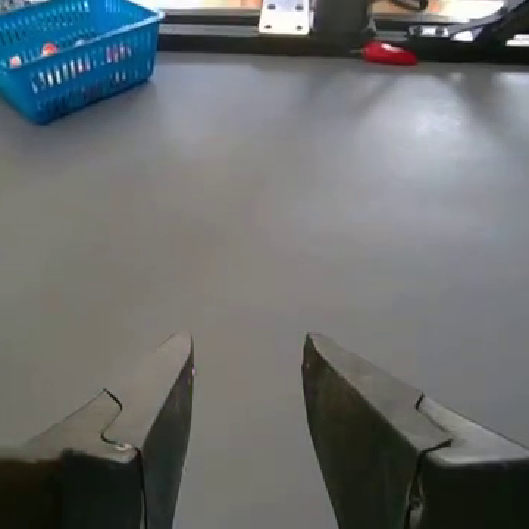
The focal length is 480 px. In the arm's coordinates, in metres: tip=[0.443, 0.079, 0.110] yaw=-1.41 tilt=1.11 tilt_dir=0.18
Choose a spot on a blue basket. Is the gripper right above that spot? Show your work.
Blue basket: at (78, 60)
Going straight down, the gripper lands at: (245, 515)
Gap right in the image ~ -0.120 m
Gap up in the image ~ 0.330 m
Image right, in the arm's axes = (cos(yaw), sin(yaw)) = (cos(-1.41), sin(-1.41)) = (0.160, -0.987)
Image up, in the arm's axes = (-sin(yaw), cos(yaw)) = (0.987, 0.160)
Move = gap right * image right + gap up * image up = -0.120 * (0.160, -0.987) + 0.330 * (0.987, 0.160) = (0.307, 0.171) m
Target = tip + move = (0.443, 0.079) + (0.307, 0.171) = (0.750, 0.250) m
Length of the move = sqrt(0.307**2 + 0.171**2) = 0.351 m
Lined up (within 0.02 m)? 0.351 >= 0.02, so no
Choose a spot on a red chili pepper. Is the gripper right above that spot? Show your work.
Red chili pepper: at (378, 52)
Going straight down, the gripper lands at: (245, 515)
Gap right in the image ~ 0.150 m
Gap up in the image ~ 0.406 m
Image right, in the arm's axes = (cos(yaw), sin(yaw)) = (cos(-1.41), sin(-1.41)) = (0.160, -0.987)
Image up, in the arm's axes = (-sin(yaw), cos(yaw)) = (0.987, 0.160)
Move = gap right * image right + gap up * image up = 0.150 * (0.160, -0.987) + 0.406 * (0.987, 0.160) = (0.425, -0.083) m
Target = tip + move = (0.443, 0.079) + (0.425, -0.083) = (0.868, -0.004) m
Length of the move = sqrt(0.425**2 + (-0.083)**2) = 0.433 m
Lined up (within 0.02 m)? 0.433 >= 0.02, so no
